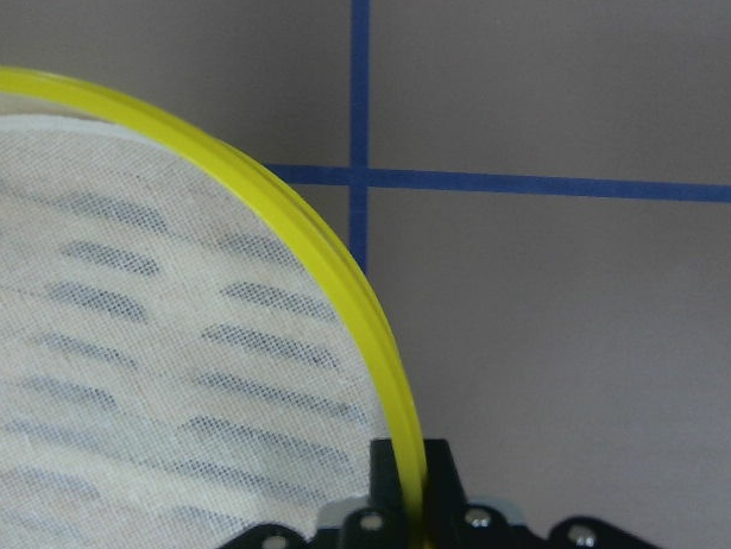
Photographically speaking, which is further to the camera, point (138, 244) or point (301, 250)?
point (138, 244)

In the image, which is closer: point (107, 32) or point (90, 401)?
point (90, 401)

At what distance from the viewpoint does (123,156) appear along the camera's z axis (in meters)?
0.159

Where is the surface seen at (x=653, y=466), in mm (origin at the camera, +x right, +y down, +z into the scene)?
(164, 109, 313)

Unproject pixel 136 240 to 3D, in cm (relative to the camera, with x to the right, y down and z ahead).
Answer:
(-7.0, -1.0, 16.9)

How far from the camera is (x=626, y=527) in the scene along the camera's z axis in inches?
12.30

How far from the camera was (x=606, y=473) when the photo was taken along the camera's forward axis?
0.311m

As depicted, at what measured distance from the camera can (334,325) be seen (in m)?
0.161

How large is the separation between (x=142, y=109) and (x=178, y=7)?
0.199 m

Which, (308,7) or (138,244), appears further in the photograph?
(308,7)

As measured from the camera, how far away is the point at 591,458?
0.310m

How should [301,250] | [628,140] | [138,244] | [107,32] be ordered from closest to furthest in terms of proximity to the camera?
[301,250] → [138,244] → [107,32] → [628,140]

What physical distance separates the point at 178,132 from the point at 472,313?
0.211 meters

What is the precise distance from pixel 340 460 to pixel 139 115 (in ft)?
0.366

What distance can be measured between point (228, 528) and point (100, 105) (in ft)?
0.437

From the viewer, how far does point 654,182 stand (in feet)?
1.021

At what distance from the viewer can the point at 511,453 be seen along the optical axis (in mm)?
306

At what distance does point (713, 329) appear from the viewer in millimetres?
315

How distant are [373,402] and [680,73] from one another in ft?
0.906

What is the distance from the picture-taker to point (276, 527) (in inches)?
4.24

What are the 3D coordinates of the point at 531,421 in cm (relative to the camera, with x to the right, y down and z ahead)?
(9.2, 8.1, 30.7)

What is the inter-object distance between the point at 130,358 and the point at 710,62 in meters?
0.337

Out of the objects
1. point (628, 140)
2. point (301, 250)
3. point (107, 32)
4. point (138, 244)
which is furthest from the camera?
point (628, 140)
